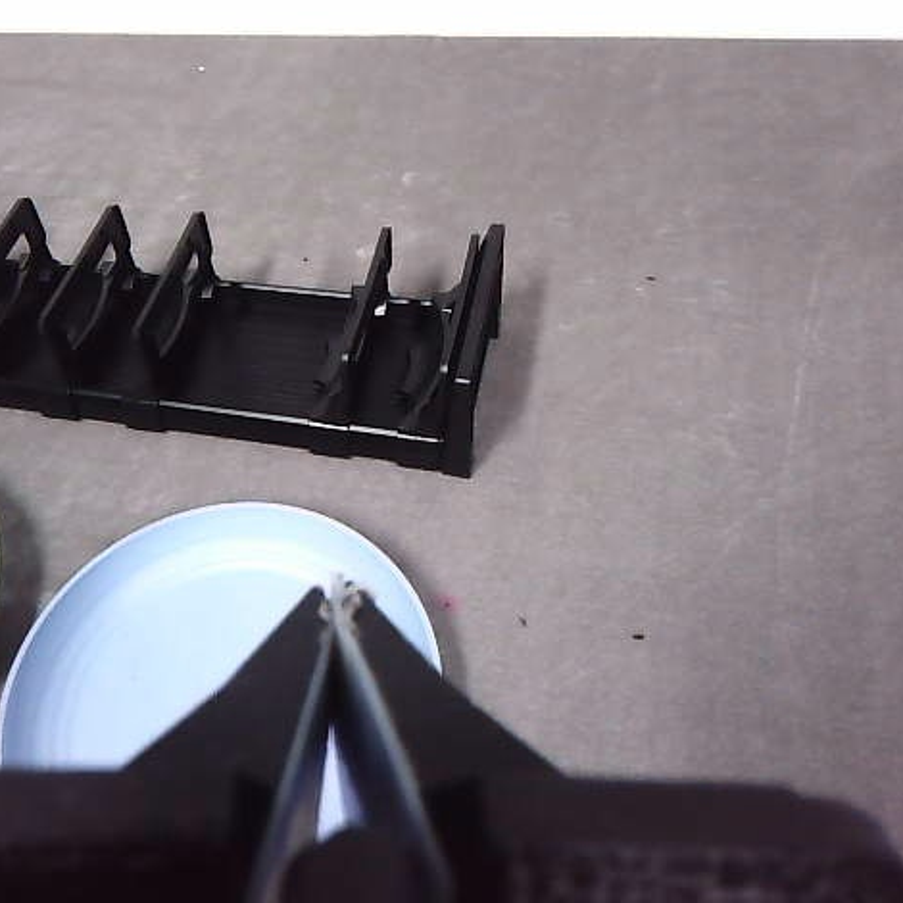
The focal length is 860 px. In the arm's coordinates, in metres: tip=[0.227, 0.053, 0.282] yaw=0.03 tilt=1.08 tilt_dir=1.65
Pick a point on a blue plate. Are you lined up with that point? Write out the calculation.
Blue plate: at (177, 633)
Spot straight below the gripper: below the image
Offset right in the image: about -0.104 m
Offset up in the image: about 0.140 m
Image right, in the arm's axes = (cos(yaw), sin(yaw)) = (cos(0.03), sin(0.03)) = (1.000, 0.030)
Image up, in the arm's axes = (-sin(yaw), cos(yaw)) = (-0.030, 1.000)
Move = offset right * image right + offset up * image up = -0.104 * (1.000, 0.030) + 0.140 * (-0.030, 1.000) = (-0.108, 0.137) m
New position = tip + move = (0.227, 0.053) + (-0.108, 0.137) = (0.119, 0.190) m
Length of the move = sqrt((-0.108)^2 + 0.137^2) = 0.174 m
Lined up (within 0.02 m)? 0.174 >= 0.02, so no
